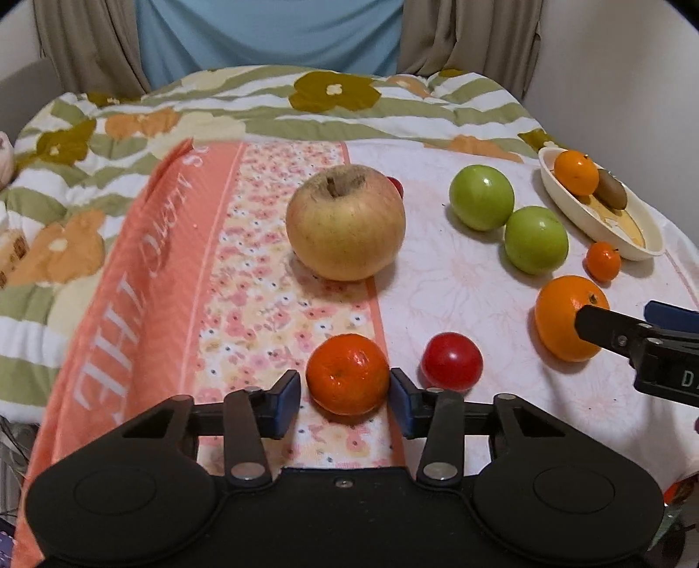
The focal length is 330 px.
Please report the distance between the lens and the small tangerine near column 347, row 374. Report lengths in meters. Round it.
~0.14 m
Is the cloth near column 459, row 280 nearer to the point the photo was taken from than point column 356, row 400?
no
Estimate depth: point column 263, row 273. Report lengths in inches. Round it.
~8 in
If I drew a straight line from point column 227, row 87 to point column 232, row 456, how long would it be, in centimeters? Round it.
~115 cm
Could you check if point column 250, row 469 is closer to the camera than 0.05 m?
no
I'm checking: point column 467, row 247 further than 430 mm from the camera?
no
